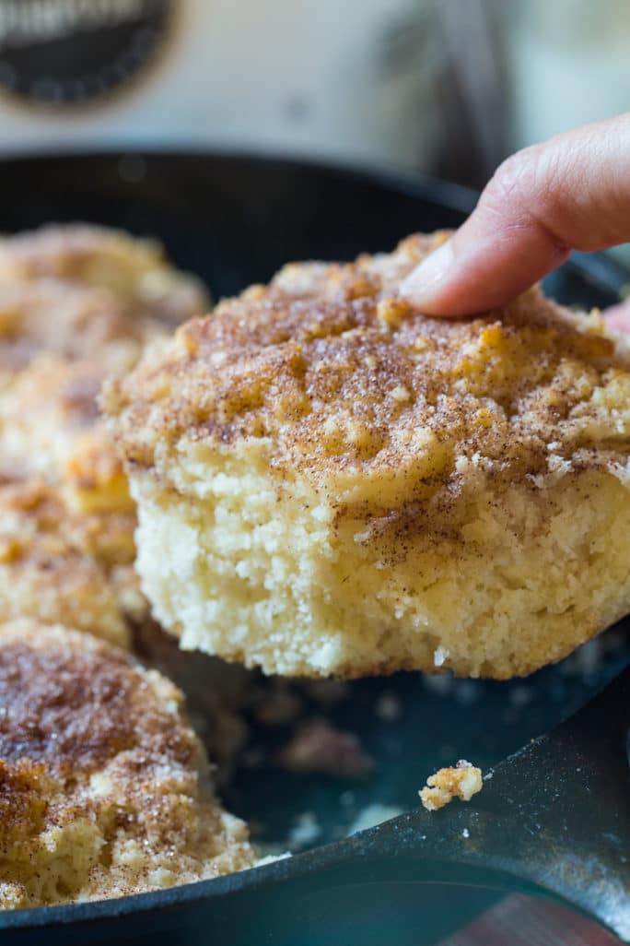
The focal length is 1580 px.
<question>Hey, how wide's the biscuit crumb near (450,786)? I need it in metres. Leave out the unit.</question>
<answer>0.006</answer>
<question>How long is the biscuit crumb near (450,786) in reality? I need it in metres. Leave out the unit.</question>
<answer>0.011</answer>
